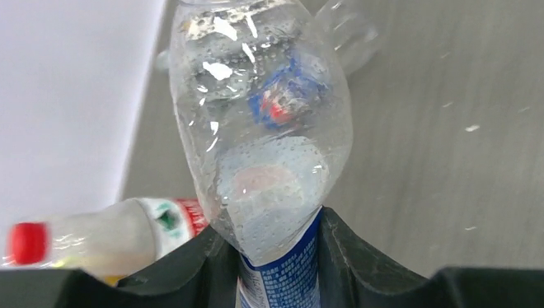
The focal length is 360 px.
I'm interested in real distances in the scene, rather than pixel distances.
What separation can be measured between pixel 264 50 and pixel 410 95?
0.842ft

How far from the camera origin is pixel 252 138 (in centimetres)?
10.3

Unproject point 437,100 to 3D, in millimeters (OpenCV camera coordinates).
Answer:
(144, -47, 306)

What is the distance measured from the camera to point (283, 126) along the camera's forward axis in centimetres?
10.4

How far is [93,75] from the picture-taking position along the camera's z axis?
577 mm

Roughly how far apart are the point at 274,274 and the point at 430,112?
0.250 metres

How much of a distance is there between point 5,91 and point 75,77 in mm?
93

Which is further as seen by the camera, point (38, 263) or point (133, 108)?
point (133, 108)

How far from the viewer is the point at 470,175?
28.1 cm

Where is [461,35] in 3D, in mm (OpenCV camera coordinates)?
(162, -102, 303)

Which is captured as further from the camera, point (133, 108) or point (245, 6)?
point (133, 108)

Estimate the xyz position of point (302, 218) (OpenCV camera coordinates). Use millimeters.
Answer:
(9, 20, 111)

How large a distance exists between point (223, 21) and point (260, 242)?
0.216 feet

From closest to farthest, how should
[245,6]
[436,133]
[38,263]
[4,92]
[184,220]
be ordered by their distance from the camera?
[245,6], [38,263], [436,133], [184,220], [4,92]

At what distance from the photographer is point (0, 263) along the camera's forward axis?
33.4cm

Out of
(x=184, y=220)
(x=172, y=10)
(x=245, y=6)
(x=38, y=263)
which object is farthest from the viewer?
(x=172, y=10)

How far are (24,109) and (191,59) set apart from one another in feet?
1.735

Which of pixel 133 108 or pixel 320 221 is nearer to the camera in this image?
pixel 320 221

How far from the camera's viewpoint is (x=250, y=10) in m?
0.101

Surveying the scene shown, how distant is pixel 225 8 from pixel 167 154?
463 mm

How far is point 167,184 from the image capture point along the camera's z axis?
0.529 metres

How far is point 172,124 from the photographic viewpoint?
54.1cm

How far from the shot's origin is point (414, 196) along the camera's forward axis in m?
0.306
